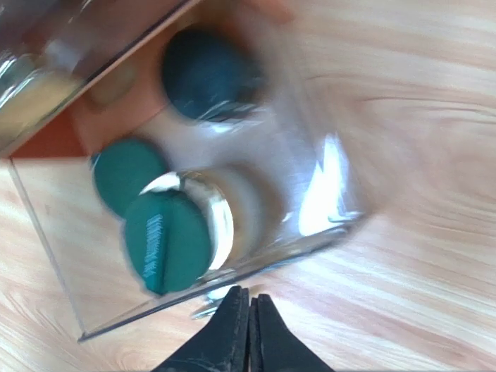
From the gold-rimmed round jar at (180, 234), the spot where the black flat round compact at (210, 71) is lies, in the camera's frame, 0.5in right, 3.2in up and 0.4in forward.
The black flat round compact at (210, 71) lies, in relation to the dark green flat round compact at (127, 174), on the right side of it in the image.
In this shot, the vertical image direction of the gold-rimmed round jar with respect to the dark green flat round compact at (127, 174) is down.
